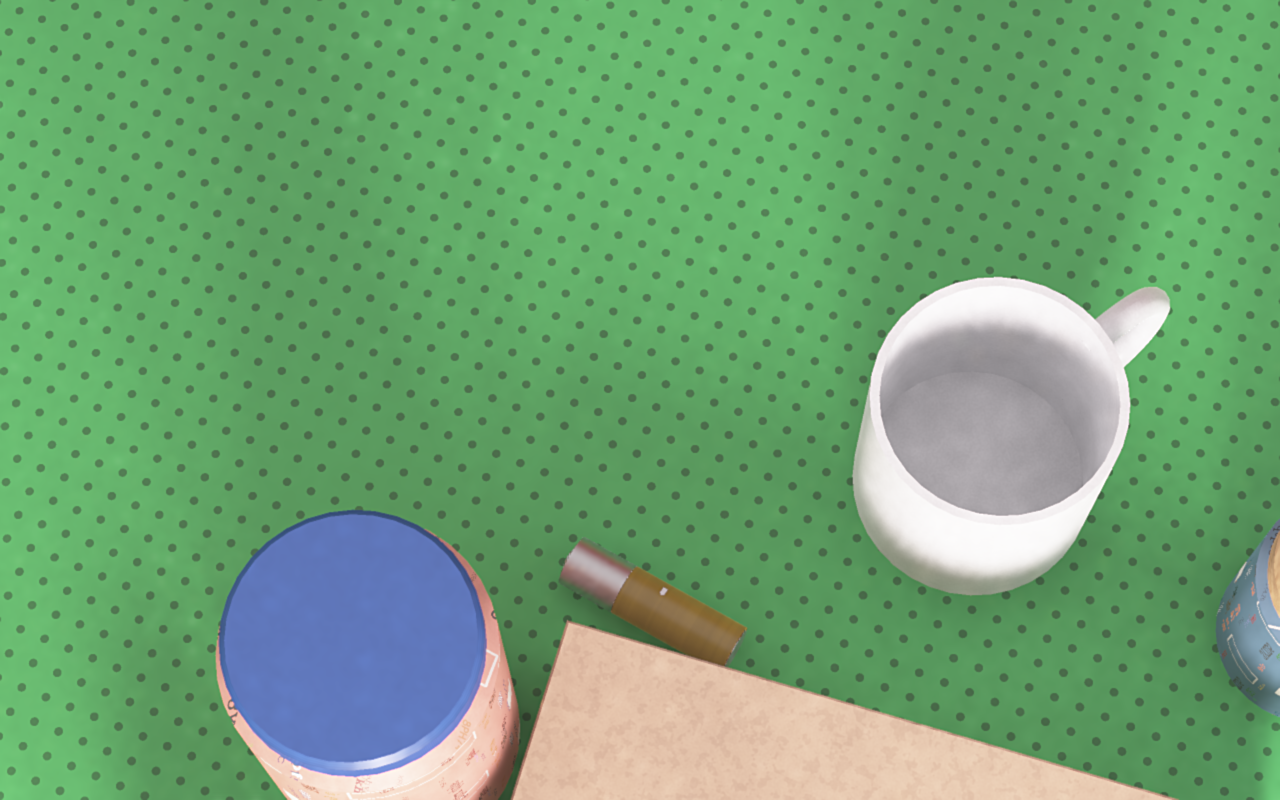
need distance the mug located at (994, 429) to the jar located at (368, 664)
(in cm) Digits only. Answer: 27.6
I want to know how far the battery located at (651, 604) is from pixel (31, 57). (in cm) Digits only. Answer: 31.1
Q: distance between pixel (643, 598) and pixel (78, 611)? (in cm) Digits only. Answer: 19.7
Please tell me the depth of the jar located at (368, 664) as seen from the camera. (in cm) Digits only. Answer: 87.2
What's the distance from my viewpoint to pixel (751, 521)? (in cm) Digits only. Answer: 103.9
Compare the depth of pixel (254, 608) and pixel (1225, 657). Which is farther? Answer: pixel (1225, 657)
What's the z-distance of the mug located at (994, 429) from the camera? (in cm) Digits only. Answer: 104.4
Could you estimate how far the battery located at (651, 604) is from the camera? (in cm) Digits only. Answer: 101.2
